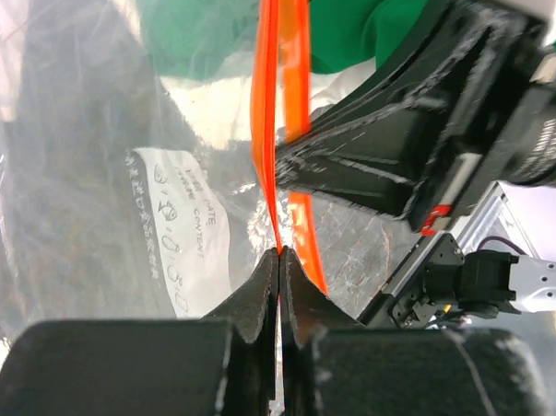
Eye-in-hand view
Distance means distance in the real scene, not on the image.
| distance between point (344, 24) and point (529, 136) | 255 mm |
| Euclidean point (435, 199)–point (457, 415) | 150 mm |
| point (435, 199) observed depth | 165 mm |
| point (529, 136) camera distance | 155 mm |
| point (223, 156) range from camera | 446 mm |
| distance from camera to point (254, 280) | 108 mm |
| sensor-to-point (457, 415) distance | 28 mm |
